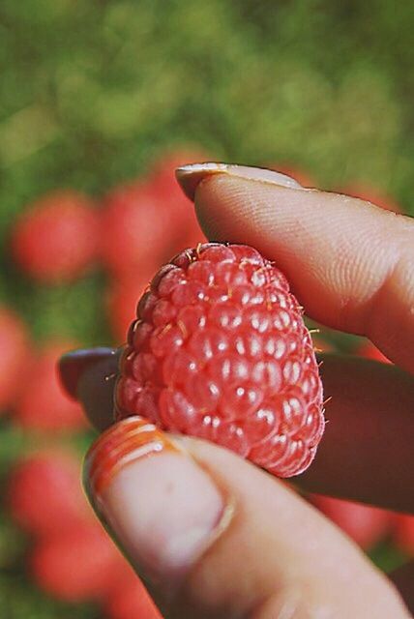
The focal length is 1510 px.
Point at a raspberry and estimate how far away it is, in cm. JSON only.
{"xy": [225, 358], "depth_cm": 16.3}
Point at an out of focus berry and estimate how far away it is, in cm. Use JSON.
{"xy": [56, 237], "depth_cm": 27.7}
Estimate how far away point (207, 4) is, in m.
0.295
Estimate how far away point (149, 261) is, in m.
0.280
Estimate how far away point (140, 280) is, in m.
0.278
